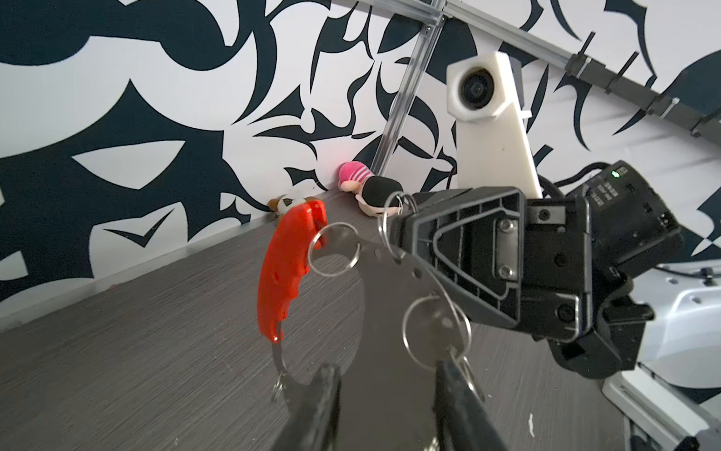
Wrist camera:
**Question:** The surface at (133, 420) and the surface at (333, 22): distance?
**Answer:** Best guess: 573 millimetres.

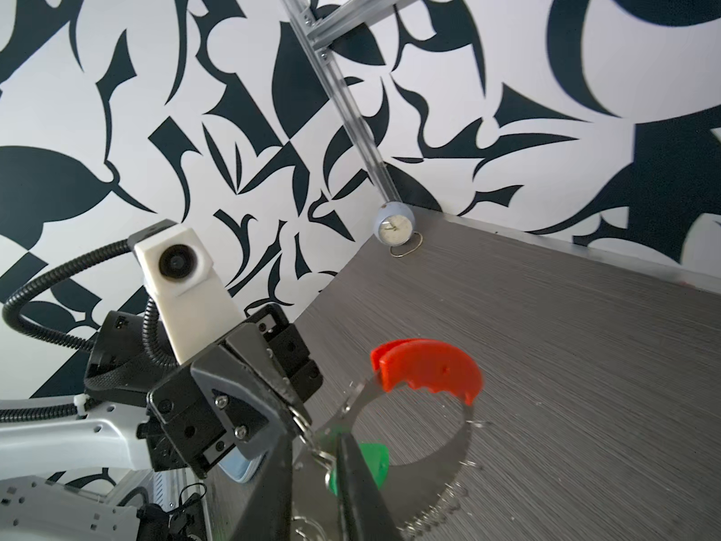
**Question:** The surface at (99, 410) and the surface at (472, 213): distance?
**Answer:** Best guess: 682 millimetres.

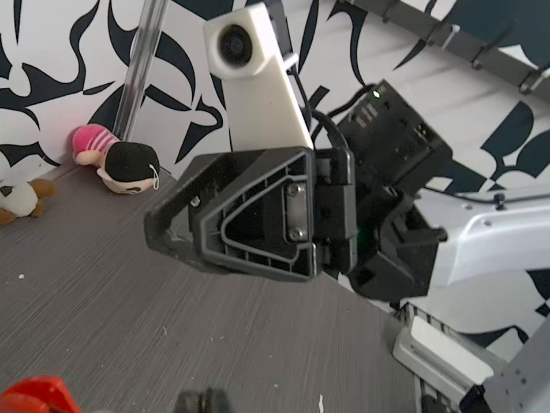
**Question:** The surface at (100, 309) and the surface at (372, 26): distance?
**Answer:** Best guess: 612 millimetres.

